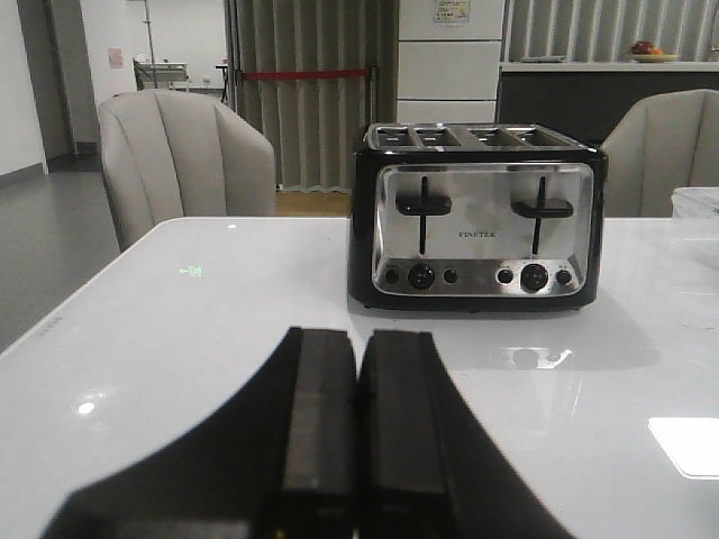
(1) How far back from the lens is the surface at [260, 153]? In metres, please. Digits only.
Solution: 1.588
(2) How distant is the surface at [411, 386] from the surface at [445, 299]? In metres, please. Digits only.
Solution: 0.481
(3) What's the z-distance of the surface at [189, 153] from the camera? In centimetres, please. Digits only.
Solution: 149.1
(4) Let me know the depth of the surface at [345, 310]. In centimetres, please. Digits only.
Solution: 59.5
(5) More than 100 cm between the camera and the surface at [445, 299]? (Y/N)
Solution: N
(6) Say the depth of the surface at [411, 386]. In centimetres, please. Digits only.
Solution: 9.3
